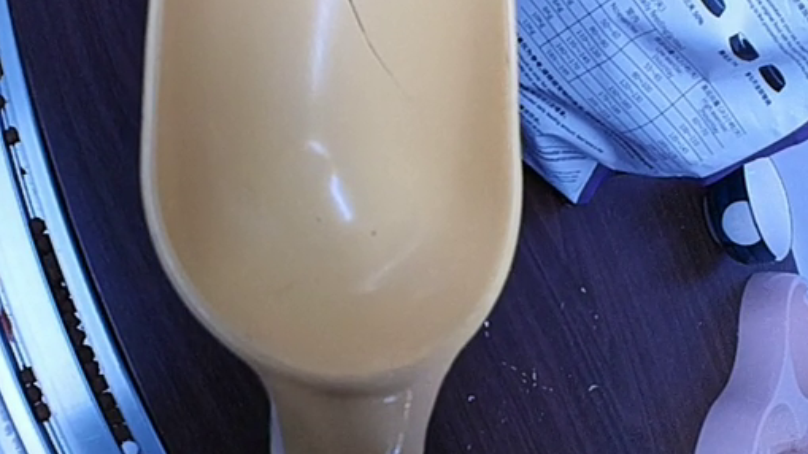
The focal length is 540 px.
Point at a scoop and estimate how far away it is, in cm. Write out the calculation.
Location: (332, 151)
Edge pixels: (146, 215), (518, 215)
Apparent size = 518 - 146 = 372 px
Physical size ≈ 5.5 cm
Depth = focal length * physical size / apparent size = 540 * 5.5 / 372 = 8.0 cm
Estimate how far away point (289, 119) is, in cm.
8.5
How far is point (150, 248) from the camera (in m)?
0.242
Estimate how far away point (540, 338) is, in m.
0.314
